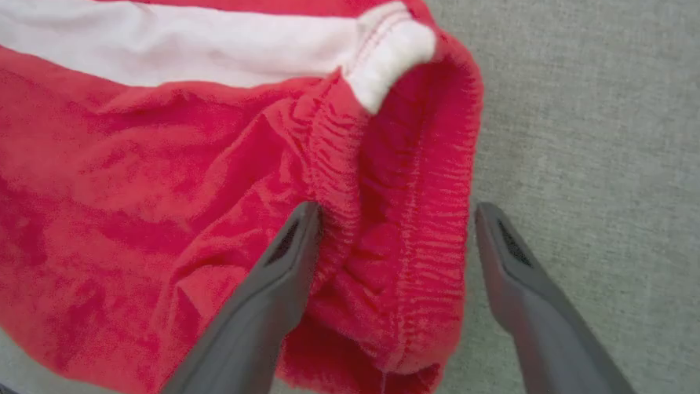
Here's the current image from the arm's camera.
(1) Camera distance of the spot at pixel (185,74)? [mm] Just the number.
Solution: 143
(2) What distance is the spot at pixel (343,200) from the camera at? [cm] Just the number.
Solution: 10.9
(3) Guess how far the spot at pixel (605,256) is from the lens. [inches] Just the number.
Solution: 4.6
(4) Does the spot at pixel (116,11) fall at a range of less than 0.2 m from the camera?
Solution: Yes.
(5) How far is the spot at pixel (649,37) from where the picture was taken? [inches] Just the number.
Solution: 4.6
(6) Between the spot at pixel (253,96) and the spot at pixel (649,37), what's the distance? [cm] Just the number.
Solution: 13.8
